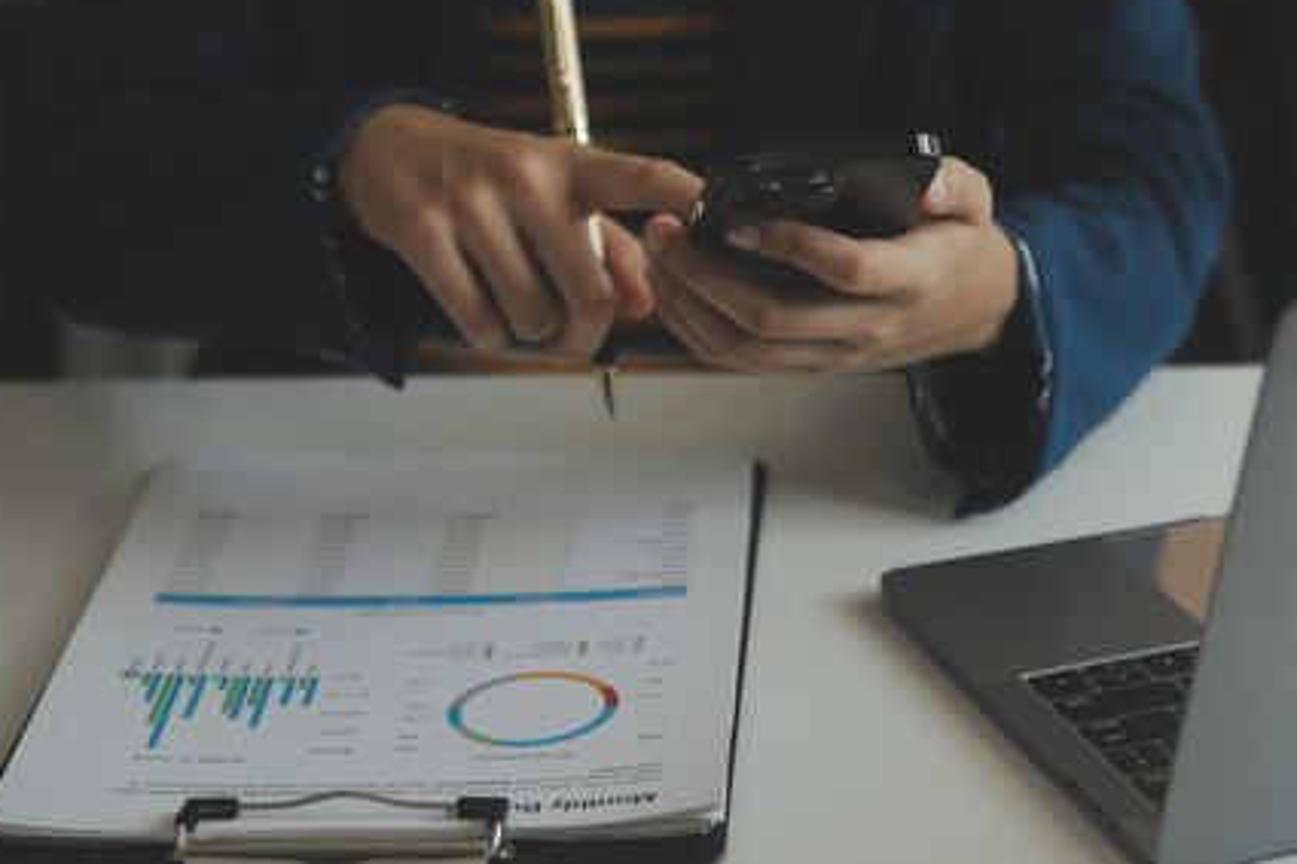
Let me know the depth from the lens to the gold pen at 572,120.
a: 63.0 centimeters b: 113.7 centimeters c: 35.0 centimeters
b
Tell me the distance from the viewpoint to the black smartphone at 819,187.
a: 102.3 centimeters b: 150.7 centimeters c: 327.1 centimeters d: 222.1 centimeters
a
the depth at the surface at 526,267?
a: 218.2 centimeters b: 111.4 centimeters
b
